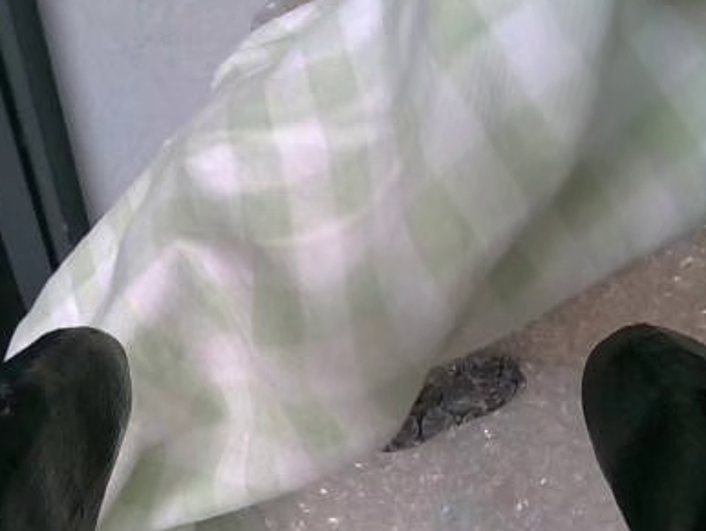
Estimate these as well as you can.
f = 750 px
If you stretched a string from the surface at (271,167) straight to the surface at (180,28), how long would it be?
67.1 centimeters
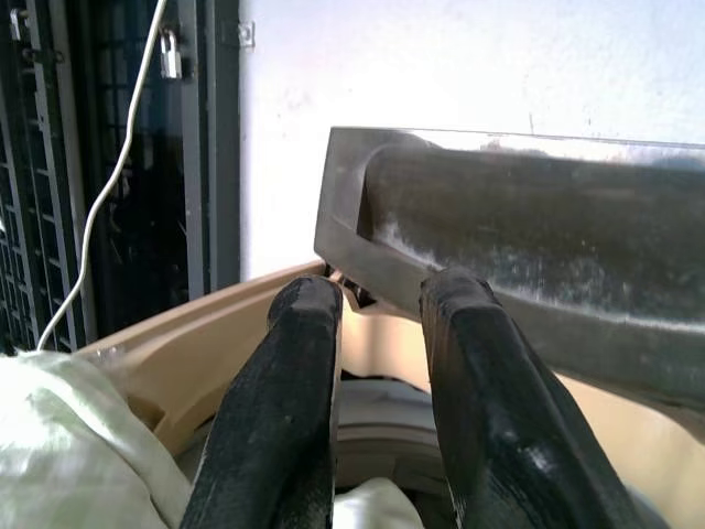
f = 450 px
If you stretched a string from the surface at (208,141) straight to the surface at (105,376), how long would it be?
56.2 centimeters
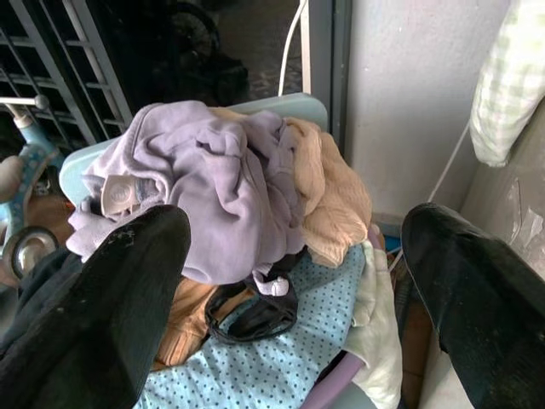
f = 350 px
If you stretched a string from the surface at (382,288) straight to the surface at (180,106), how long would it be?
28.3 centimeters
